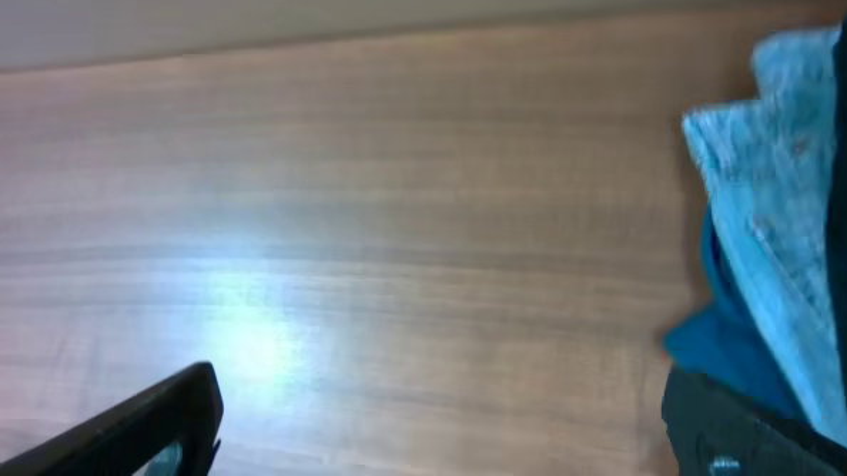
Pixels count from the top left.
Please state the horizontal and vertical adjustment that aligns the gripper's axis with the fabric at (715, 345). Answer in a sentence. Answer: You'd move 16.4 centimetres to the right and 12.1 centimetres down.
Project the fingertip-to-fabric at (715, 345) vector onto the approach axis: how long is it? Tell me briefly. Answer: Something like 15.8 centimetres.
